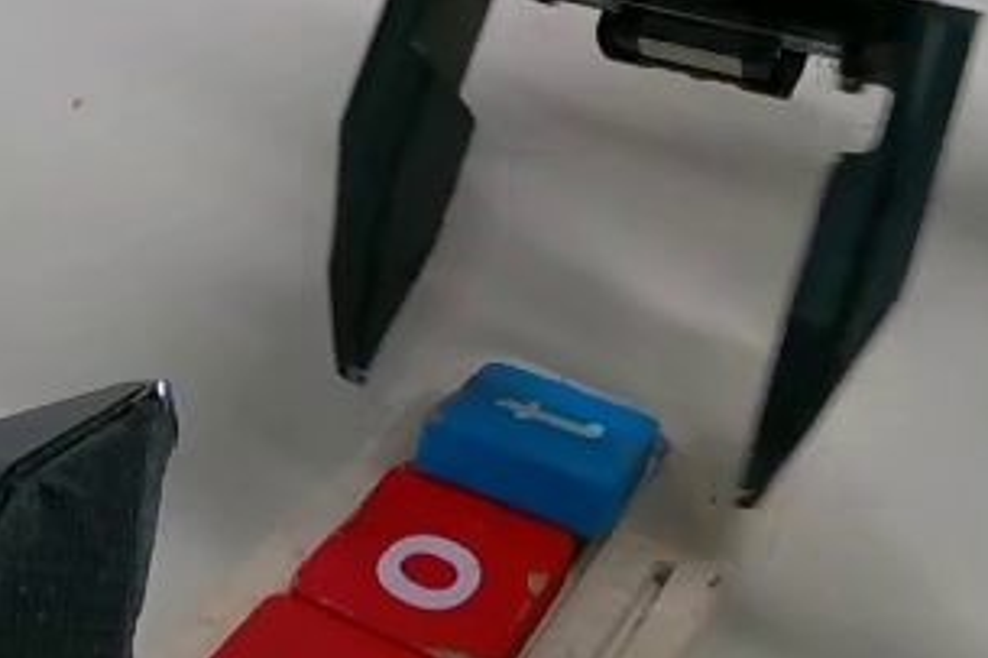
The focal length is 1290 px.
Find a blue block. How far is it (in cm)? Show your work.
Position in the image: (532, 442)
Endpoints: (444, 406), (636, 484)
Apparent span = sqrt((636 - 444)**2 + (484 - 406)**2) = 207 px
Actual span ~ 3.1 cm
Depth = focal length * actual span / apparent span = 1290 * 3.1 / 207 = 19.3 cm
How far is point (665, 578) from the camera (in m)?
0.20
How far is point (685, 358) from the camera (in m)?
0.24
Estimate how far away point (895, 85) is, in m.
0.19
